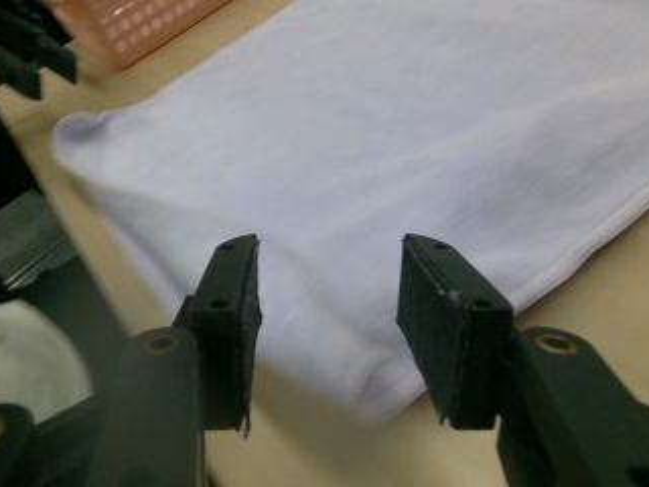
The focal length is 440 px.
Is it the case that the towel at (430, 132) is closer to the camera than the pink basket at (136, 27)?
yes
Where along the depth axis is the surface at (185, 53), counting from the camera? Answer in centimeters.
Maybe 43.6 cm.
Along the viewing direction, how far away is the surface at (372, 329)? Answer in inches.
Estimated at 7.8 in.
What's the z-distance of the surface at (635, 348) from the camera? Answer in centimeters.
Roughly 16.7 cm from the viewpoint.
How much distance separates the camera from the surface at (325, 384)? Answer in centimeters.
Maybe 18.6 cm.
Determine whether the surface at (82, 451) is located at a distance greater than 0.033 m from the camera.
yes
